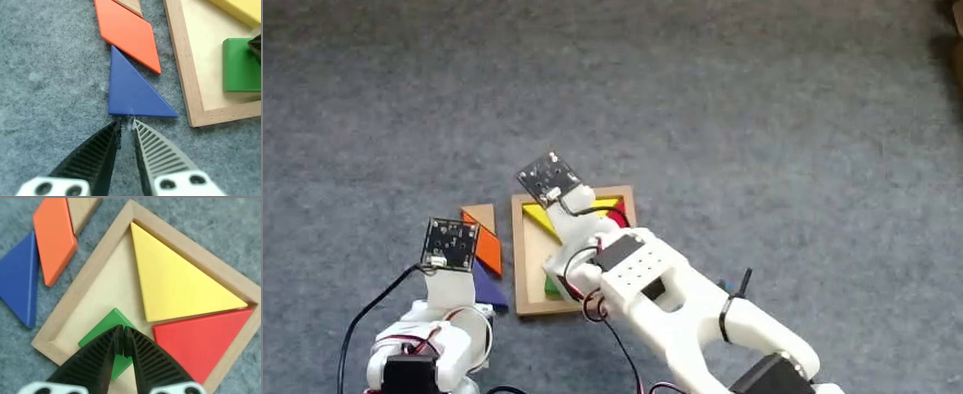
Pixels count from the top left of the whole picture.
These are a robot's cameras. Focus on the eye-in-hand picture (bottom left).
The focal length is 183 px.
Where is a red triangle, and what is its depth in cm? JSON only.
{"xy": [203, 341], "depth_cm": 12.4}
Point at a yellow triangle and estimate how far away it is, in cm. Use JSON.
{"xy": [175, 280], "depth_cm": 12.4}
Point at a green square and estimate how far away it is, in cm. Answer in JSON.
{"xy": [102, 326], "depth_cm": 12.2}
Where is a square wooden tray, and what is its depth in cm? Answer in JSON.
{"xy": [90, 271], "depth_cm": 12.6}
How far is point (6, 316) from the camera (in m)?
0.133
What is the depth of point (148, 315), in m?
0.123
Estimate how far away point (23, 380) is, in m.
0.133
